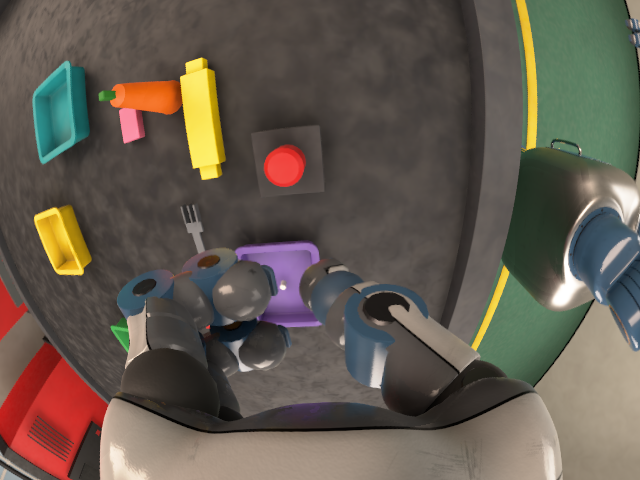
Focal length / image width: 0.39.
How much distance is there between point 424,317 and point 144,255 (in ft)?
1.71

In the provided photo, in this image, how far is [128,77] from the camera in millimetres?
263

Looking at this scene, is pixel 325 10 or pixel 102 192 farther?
pixel 102 192

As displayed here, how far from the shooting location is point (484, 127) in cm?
27.4

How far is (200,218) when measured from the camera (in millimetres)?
377

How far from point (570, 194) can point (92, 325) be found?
130.0 centimetres

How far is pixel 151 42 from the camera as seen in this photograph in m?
0.24

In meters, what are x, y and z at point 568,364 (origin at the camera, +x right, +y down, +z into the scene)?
(3.699, 1.853, 2.007)

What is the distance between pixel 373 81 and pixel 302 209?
217mm

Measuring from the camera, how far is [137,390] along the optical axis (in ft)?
0.11

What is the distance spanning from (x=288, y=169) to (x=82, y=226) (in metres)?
0.53

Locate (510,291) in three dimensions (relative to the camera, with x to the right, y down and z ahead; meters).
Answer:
(1.526, 0.413, 1.553)

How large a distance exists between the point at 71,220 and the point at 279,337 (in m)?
0.61

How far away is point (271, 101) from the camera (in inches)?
11.90

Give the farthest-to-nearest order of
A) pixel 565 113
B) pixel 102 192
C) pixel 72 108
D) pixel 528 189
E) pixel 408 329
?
pixel 565 113
pixel 528 189
pixel 102 192
pixel 72 108
pixel 408 329

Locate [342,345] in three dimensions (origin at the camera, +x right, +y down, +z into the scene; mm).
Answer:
(8, 36, 80)

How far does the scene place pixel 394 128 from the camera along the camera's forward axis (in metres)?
0.32

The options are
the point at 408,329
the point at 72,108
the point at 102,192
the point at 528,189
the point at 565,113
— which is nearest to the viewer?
the point at 408,329

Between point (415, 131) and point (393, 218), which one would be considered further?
point (393, 218)

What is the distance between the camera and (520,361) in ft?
6.89

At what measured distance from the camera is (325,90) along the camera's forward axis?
0.30 metres

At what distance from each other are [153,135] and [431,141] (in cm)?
43.6

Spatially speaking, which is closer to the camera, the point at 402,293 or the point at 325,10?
the point at 402,293
